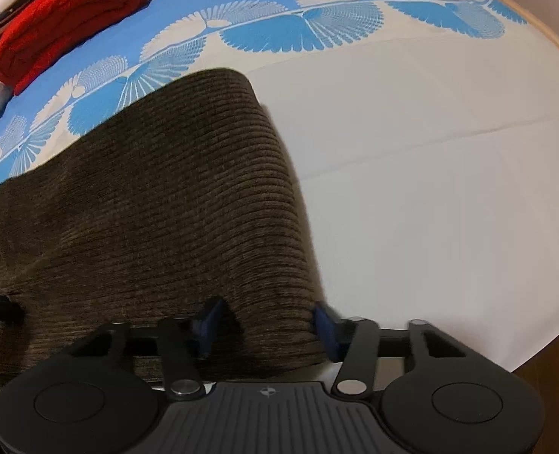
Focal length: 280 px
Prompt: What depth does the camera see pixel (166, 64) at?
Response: 36.6 cm

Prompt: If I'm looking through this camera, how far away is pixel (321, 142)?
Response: 24.5 cm

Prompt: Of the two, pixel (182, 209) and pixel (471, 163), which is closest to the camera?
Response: pixel (182, 209)

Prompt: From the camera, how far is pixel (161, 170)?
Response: 19.0 cm

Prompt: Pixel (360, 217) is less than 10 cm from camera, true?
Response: no

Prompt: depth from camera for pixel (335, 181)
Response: 22.6 cm

